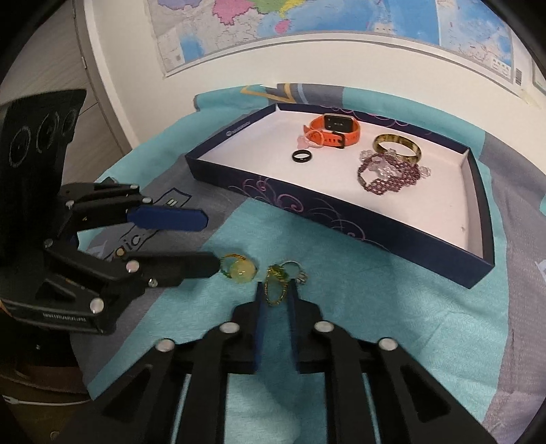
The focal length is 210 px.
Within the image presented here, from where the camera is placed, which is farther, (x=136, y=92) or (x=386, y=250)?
(x=136, y=92)

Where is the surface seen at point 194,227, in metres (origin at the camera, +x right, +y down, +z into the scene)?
(-0.059, -0.006, 0.148)

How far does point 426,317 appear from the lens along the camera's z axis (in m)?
0.10

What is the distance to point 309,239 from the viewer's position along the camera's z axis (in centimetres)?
15.1

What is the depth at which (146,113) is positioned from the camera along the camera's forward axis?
0.76m

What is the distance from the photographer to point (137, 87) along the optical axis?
25.45 inches

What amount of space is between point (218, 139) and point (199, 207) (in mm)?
103

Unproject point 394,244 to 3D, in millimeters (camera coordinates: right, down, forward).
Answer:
(79, 5, 121)

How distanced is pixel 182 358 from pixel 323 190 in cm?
16.6

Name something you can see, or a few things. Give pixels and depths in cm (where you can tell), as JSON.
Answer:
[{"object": "yellow-stone ring", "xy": [240, 268]}, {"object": "dark blue tray", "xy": [341, 218], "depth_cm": 13.7}, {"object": "silver ring", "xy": [295, 269]}, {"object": "gold-green ring", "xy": [275, 285]}, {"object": "gold bangle", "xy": [397, 146]}, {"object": "purple bead bracelet", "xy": [389, 176]}]

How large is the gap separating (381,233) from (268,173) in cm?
13.0

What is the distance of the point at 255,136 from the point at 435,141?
0.24 metres

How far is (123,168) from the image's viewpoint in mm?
324

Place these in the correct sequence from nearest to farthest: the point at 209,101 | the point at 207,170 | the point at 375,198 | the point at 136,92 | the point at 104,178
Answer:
the point at 375,198
the point at 207,170
the point at 104,178
the point at 209,101
the point at 136,92

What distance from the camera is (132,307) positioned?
0.14 metres

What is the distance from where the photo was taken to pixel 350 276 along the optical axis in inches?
4.99

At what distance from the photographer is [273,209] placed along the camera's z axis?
0.18 meters

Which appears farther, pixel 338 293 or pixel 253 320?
pixel 338 293
